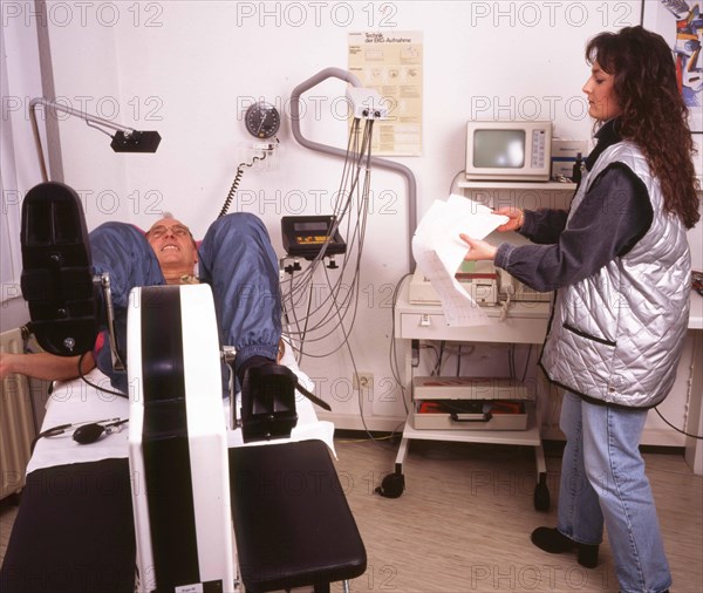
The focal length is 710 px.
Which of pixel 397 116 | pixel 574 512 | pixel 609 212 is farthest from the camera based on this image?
pixel 397 116

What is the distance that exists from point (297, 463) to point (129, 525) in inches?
14.4

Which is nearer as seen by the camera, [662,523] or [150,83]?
[662,523]

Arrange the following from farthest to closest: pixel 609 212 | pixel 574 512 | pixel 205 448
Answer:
1. pixel 574 512
2. pixel 609 212
3. pixel 205 448

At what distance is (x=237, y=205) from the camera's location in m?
2.93

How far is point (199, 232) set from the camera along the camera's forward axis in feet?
9.79

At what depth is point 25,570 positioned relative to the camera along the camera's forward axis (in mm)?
1216

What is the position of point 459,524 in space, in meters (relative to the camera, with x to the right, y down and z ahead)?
(0.36, 0.75, 2.32)

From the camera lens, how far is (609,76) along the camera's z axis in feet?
5.63

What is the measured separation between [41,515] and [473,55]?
6.90 feet

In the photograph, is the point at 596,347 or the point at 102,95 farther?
the point at 102,95

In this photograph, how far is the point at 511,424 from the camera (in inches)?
102

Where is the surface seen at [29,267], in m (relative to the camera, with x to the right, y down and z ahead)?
(-0.48, -0.04, 1.05)

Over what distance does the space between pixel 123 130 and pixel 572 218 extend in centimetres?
129

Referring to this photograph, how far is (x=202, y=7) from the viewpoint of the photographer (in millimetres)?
2752

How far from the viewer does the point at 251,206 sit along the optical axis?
2.91 m

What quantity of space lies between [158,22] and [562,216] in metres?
1.78

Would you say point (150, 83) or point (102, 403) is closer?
point (102, 403)

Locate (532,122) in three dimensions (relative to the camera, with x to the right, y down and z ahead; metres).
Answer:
(0.62, -0.60, 2.42)

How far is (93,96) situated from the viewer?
2.80 meters

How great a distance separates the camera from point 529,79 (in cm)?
261

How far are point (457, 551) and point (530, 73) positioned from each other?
1697mm

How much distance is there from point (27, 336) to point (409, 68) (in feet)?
5.50
